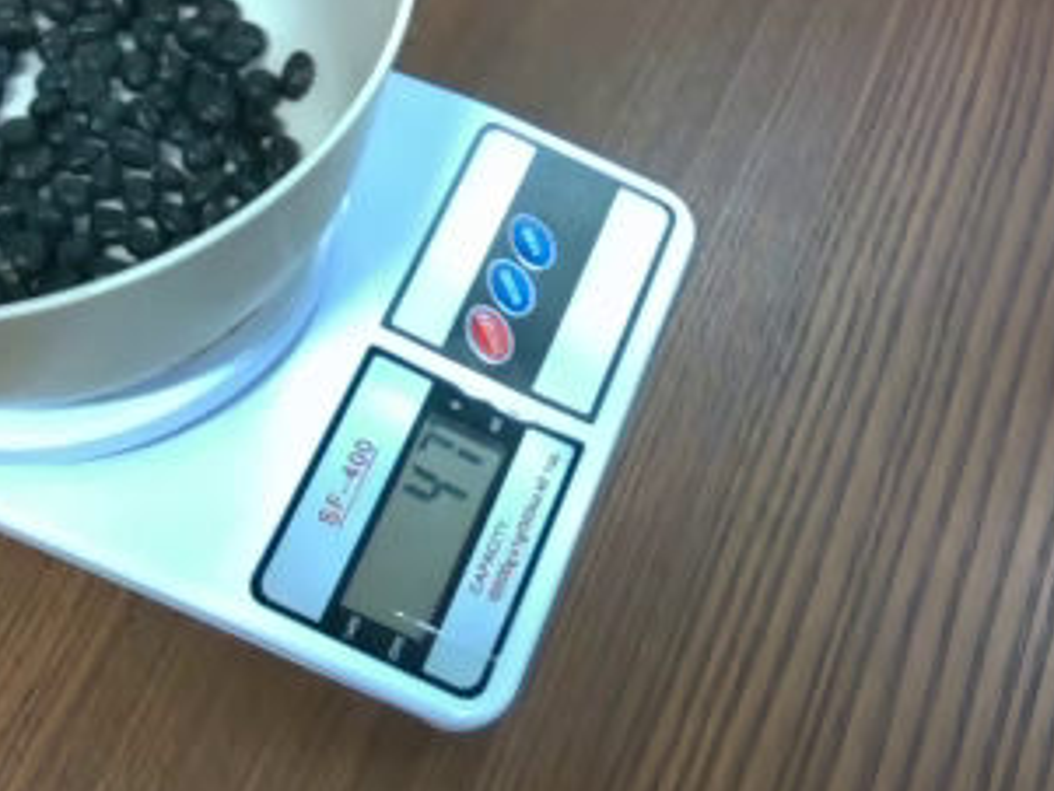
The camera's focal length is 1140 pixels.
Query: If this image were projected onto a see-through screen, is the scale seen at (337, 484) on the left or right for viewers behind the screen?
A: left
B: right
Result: B
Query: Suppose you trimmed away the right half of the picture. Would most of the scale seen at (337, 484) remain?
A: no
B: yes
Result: B
